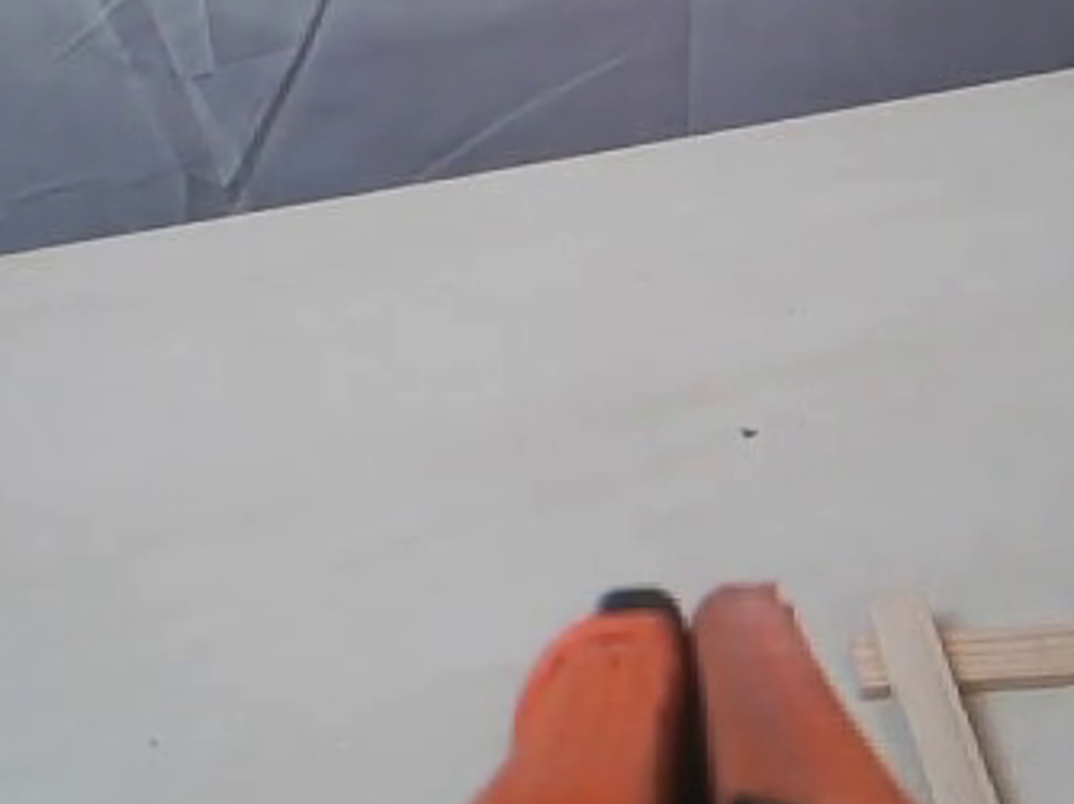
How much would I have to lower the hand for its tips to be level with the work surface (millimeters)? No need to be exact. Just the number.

287

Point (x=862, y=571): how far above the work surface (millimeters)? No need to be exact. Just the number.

0

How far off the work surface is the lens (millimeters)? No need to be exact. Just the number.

383

